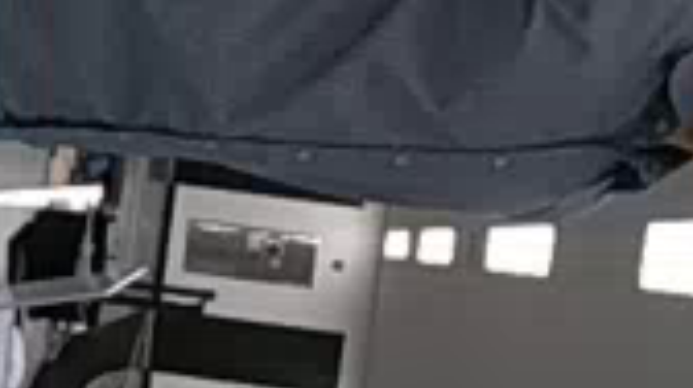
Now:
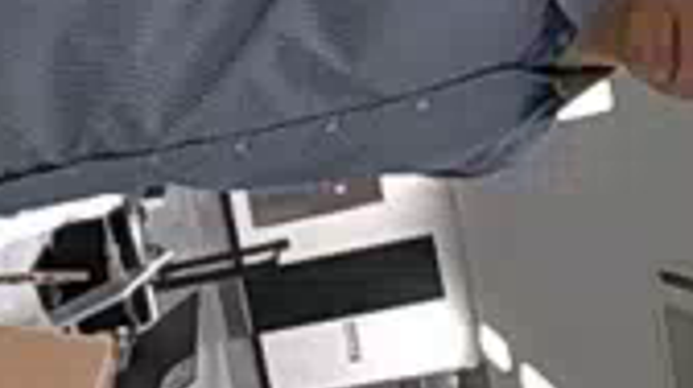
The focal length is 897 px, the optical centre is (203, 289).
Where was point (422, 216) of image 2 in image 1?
[340, 315]
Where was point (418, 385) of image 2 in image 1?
out of view
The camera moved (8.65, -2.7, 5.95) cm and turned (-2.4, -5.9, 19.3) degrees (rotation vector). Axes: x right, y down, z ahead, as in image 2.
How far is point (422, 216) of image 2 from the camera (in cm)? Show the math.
Same point in image 1: (340, 315)
Lens distortion: small
Corrected for the turn = (340, 315) rotated by (2.4, 5.9, -19.3) degrees = (429, 215)
Parallax in x = 429 - 422 = 7 px, too small to triangulate
Depth by eye ≈ 864.7 cm
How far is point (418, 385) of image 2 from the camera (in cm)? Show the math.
Same point in image 1: out of view, so can't triangulate
Depth by eye ≈ 882.3 cm
